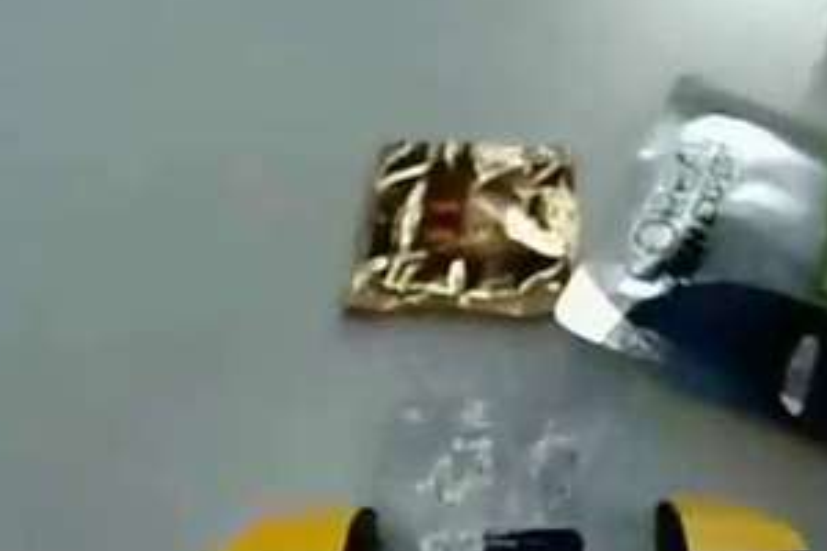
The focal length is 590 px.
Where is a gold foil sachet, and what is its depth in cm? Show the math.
Pixel: (472, 221)
Edge pixels: (361, 225), (576, 230)
Apparent span = sqrt((576 - 361)^2 + (230 - 225)^2) = 215 px
Physical span: about 6.3 cm
Depth = focal length * physical span / apparent span = 590 * 6.3 / 215 = 17.3 cm
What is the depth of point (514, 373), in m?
0.142
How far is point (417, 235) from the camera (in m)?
0.166
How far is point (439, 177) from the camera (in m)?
0.179
